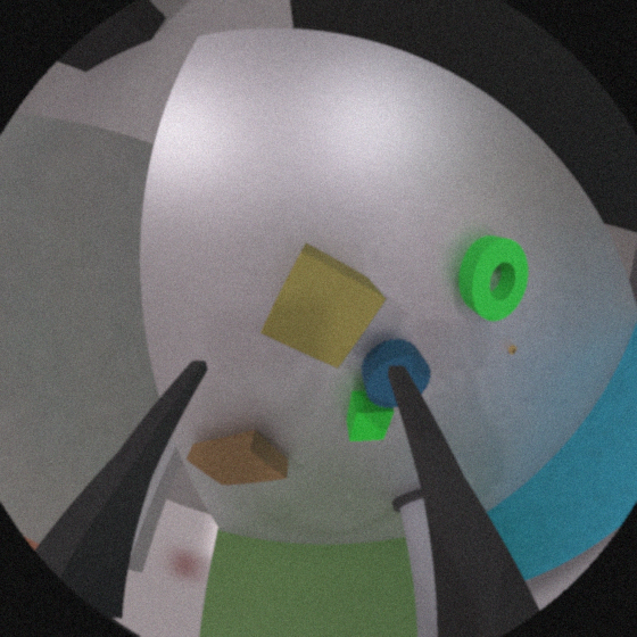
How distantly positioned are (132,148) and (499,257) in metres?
0.73

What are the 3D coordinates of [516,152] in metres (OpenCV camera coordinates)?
(0.175, -0.146, 0.107)

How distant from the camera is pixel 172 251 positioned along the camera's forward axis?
0.476ft

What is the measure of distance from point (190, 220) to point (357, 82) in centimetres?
15.7

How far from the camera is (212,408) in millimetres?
210

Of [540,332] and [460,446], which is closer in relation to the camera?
[540,332]

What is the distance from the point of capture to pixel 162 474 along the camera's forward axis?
99.4 cm

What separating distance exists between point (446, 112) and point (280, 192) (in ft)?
0.48

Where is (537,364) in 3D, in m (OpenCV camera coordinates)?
(0.295, 0.062, 0.202)

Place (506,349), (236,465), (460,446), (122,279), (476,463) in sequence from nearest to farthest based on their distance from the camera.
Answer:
1. (506,349)
2. (236,465)
3. (460,446)
4. (476,463)
5. (122,279)

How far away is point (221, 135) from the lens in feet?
0.37

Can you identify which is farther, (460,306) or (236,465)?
(236,465)

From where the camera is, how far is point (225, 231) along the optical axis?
14.2 centimetres

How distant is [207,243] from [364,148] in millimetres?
127

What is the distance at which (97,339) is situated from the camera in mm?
381

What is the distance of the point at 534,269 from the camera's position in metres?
0.15

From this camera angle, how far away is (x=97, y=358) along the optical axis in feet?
1.26
